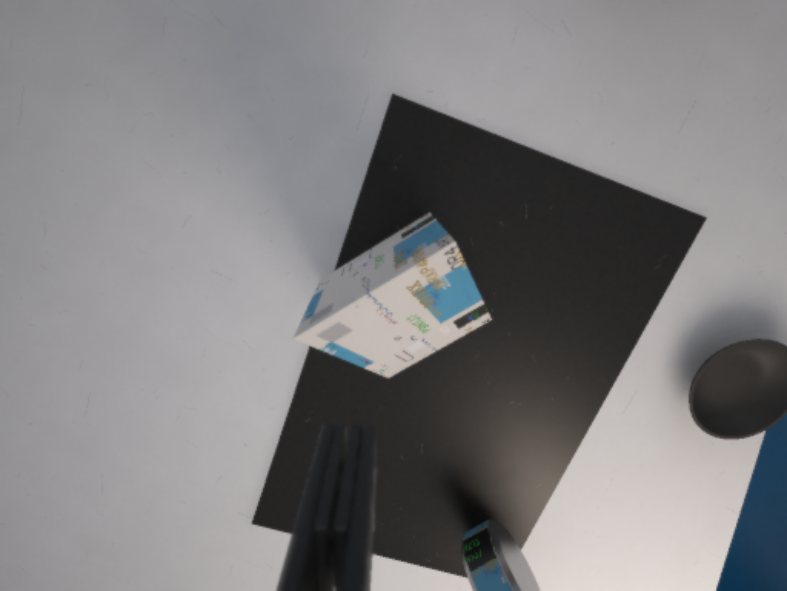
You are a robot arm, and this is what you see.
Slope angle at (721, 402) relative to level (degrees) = 3
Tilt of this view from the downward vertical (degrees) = 18
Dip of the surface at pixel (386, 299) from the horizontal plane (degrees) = 49
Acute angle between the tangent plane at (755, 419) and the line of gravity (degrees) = 41
